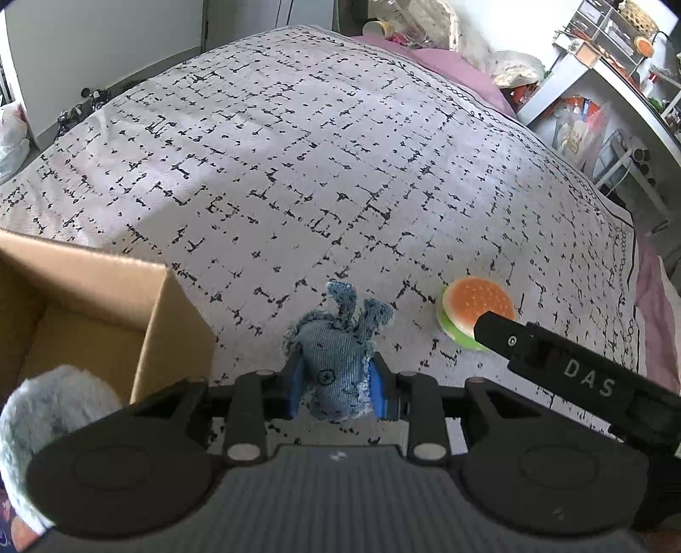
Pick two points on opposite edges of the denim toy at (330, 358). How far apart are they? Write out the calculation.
True size ≈ 6.6 cm
Edge pixels: (317, 416), (348, 283)
Size in pixels = √((348 - 317)² + (416 - 283)²) = 137 px
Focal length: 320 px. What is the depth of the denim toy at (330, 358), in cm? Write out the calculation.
Distance from the camera = focal length · true size / size in pixels = 320 · 6.6 / 137 = 15.4 cm
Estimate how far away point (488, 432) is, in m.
0.06
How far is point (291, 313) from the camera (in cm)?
20.4
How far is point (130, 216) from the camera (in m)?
0.22
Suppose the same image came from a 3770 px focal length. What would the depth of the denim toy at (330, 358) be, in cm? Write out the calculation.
Distance from the camera = focal length · true size / size in pixels = 3770 · 6.6 / 137 = 181.6 cm
